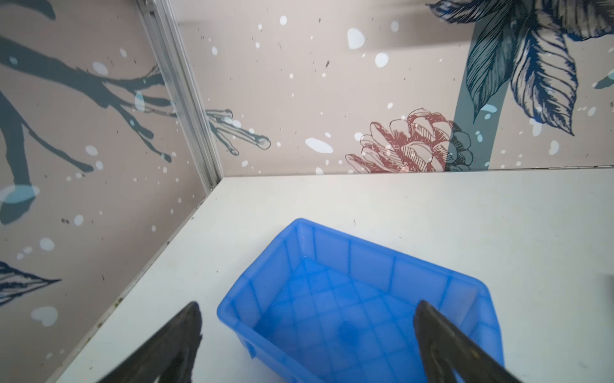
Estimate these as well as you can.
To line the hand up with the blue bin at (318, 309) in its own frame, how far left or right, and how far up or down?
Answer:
14 mm to the right, 125 mm down
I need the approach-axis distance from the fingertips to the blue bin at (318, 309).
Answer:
around 89 mm
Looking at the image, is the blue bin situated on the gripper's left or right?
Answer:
right
